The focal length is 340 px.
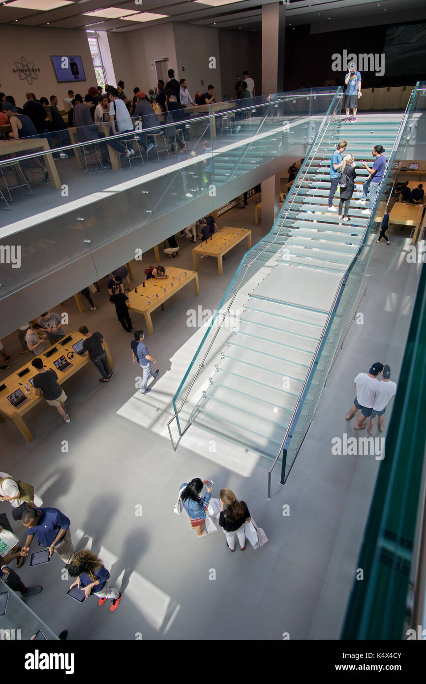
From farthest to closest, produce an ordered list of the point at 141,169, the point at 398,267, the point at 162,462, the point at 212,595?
the point at 398,267 → the point at 141,169 → the point at 162,462 → the point at 212,595

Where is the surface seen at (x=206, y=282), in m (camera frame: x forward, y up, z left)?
(10.45, 1.84, 0.19)

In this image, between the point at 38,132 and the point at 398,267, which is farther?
the point at 398,267

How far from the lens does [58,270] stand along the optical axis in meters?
5.16

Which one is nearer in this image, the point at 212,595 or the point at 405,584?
the point at 405,584

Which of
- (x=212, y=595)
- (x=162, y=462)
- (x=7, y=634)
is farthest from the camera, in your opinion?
(x=162, y=462)

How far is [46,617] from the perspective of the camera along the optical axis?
398 cm

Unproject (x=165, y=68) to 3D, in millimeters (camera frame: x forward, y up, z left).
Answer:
(15438, 12424, 2158)

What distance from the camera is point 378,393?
488cm

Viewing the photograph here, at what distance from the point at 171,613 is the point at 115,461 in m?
2.36

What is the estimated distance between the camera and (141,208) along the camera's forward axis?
6.48 m

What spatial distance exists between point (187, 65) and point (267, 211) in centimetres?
835

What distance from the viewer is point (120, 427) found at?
6180mm

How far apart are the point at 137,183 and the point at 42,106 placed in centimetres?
417

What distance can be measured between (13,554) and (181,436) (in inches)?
108

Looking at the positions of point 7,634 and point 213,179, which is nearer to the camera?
point 7,634

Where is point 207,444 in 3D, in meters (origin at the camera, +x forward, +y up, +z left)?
(5.68, -1.72, 0.09)

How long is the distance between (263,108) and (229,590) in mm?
10720

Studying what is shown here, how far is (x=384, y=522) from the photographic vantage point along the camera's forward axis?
3.51 m

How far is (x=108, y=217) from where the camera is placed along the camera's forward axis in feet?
19.3

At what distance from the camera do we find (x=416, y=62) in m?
16.0

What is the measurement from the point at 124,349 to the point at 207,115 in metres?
5.73

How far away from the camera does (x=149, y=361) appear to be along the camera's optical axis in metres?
6.56
